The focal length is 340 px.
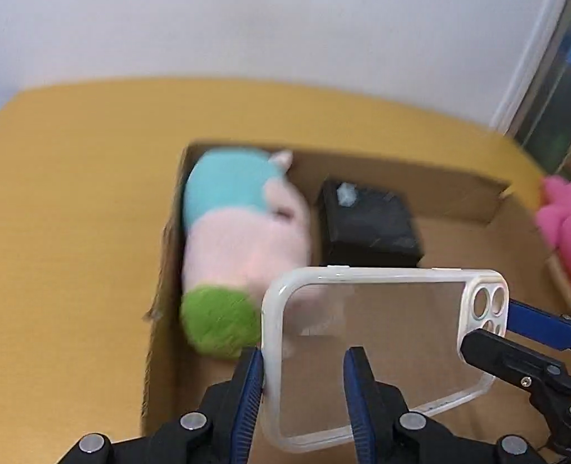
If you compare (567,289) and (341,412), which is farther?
(567,289)

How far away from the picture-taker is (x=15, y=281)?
0.871 ft

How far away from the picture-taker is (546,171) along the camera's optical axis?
804 mm

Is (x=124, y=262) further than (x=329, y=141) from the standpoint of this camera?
No

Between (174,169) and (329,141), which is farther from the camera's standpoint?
(329,141)

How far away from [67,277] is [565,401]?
0.378 meters

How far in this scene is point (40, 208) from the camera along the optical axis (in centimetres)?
34.1

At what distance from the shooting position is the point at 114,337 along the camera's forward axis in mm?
253

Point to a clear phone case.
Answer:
[373, 353]

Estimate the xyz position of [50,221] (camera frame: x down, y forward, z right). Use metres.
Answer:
(-0.019, 0.329, -0.272)

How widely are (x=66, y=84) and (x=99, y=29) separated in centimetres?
15.1

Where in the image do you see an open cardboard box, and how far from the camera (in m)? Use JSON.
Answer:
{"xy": [462, 202], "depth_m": 0.431}

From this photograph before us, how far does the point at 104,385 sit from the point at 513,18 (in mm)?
1087

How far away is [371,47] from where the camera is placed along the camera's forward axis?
69.6cm

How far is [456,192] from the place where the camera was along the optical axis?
42.1cm

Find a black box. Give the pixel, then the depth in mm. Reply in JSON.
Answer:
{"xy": [368, 225], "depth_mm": 335}

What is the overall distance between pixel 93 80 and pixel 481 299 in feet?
2.691

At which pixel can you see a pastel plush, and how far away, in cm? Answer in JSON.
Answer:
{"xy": [240, 241], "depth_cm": 22.7}

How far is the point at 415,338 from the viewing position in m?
0.145

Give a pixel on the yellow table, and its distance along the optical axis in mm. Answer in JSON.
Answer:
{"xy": [22, 241], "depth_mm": 301}

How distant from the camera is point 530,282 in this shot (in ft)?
1.187

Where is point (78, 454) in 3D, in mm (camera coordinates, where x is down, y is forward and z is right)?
(52, 58, -52)
